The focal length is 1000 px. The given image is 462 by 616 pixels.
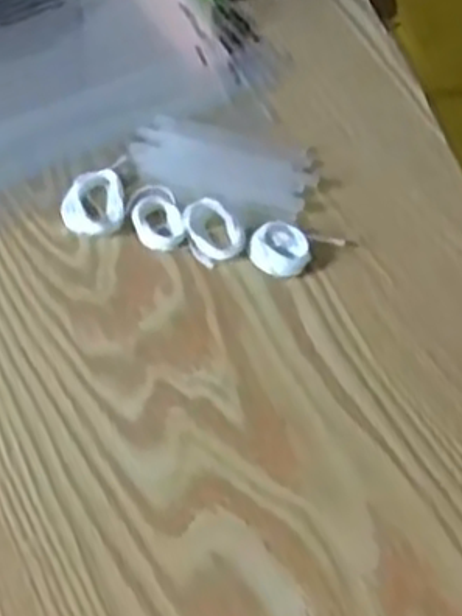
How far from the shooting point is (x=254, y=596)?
37.9 cm

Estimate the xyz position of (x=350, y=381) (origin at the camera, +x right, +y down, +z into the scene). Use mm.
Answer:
(51, 32, 435)

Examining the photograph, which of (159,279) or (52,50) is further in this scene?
(52,50)

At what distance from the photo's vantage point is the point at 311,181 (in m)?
0.496

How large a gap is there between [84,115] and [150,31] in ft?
0.239

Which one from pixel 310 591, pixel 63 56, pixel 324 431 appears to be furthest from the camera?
pixel 63 56

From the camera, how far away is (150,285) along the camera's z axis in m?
0.461

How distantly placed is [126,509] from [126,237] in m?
0.135

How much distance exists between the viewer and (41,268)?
464 millimetres

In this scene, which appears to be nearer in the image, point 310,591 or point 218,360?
point 310,591

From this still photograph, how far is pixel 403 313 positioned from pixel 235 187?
10.4 centimetres

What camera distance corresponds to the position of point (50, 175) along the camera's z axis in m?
0.499

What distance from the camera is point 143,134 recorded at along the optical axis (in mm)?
512

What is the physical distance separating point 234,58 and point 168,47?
0.038m

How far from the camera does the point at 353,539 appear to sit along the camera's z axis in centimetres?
39.5

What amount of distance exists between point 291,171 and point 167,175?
0.062m

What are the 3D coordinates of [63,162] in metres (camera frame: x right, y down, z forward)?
(-0.085, -0.074, 0.503)

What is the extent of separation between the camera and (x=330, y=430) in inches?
16.58

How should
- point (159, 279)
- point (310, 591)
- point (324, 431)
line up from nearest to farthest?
point (310, 591), point (324, 431), point (159, 279)

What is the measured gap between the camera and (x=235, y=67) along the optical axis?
1.780 feet

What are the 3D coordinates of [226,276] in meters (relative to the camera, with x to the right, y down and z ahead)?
(-0.002, -0.015, 0.464)

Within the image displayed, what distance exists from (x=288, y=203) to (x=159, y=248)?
0.067 meters

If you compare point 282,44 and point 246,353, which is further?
point 282,44
